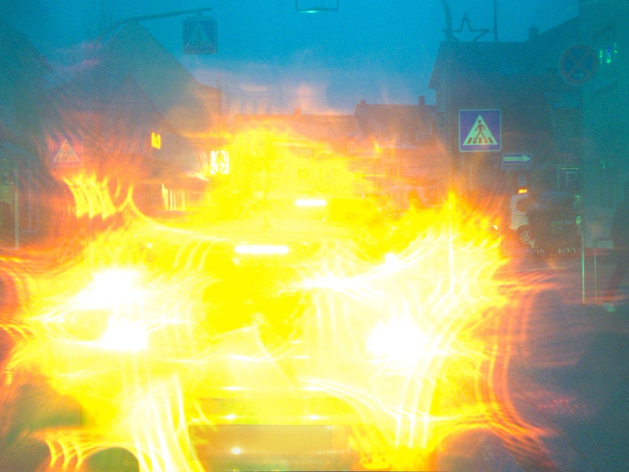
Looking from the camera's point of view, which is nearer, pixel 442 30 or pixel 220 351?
pixel 220 351

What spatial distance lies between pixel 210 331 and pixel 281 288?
375mm

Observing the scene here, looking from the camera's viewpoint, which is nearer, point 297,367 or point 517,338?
point 297,367

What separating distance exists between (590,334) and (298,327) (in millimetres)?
9424

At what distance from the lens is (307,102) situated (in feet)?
19.9

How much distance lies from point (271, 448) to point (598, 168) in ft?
84.7

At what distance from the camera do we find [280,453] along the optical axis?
5.89 metres

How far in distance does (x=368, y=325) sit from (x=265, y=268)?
1.88ft

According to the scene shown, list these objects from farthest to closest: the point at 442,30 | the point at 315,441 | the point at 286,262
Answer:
the point at 442,30 → the point at 286,262 → the point at 315,441

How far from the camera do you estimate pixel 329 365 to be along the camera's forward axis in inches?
236

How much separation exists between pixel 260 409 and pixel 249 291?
21.2 inches

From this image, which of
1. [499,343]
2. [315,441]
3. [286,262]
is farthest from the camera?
[499,343]

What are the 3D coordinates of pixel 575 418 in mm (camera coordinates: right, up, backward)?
(1813, -1257, -9339)

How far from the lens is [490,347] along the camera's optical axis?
14.4 m

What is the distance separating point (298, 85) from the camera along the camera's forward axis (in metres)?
5.96

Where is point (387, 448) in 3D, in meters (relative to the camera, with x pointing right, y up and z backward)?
(0.32, -0.93, -5.96)

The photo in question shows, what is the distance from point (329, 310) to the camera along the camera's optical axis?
6036mm

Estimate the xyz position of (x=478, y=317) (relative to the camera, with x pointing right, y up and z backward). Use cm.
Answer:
(224, -110, -1838)

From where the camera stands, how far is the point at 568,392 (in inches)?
421

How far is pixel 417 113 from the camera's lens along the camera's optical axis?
24.2m

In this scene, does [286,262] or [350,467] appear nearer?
[350,467]

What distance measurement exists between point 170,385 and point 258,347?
44cm

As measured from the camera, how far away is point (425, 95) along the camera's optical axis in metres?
24.1
